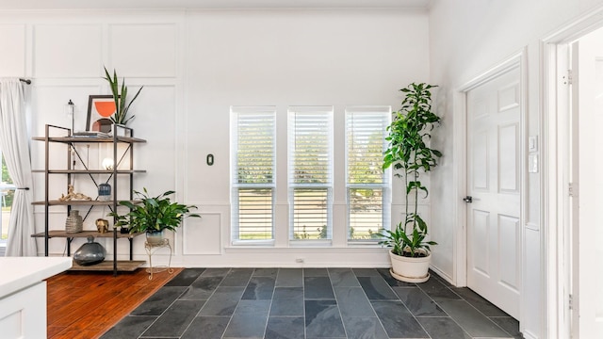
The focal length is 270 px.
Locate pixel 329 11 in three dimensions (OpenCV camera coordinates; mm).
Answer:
(345, -1960, 3309)

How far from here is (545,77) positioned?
1.76m

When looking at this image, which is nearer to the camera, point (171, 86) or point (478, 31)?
point (478, 31)

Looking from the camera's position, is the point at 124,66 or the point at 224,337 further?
the point at 124,66

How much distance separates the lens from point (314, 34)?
3.32 m

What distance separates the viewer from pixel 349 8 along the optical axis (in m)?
3.27

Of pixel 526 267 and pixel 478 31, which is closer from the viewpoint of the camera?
pixel 526 267

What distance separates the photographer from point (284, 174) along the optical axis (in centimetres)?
331

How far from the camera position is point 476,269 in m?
2.60

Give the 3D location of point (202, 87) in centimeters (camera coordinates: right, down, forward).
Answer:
(-124, -103, 332)

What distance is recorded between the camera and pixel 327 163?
3.36 metres

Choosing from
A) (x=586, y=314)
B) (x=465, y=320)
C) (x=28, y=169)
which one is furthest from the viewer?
(x=28, y=169)

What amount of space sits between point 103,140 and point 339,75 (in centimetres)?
287

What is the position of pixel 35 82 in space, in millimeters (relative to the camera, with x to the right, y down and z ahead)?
(-3304, -1082, 3307)

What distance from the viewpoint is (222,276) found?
3.01 metres

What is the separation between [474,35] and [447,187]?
4.98ft

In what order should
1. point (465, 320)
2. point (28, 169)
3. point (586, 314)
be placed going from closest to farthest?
point (586, 314) → point (465, 320) → point (28, 169)

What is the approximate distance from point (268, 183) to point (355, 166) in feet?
3.64

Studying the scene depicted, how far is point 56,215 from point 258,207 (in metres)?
2.51

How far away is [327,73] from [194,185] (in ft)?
7.11

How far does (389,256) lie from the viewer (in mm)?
3242

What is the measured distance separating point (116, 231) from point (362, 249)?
112 inches

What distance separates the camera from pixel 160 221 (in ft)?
9.50
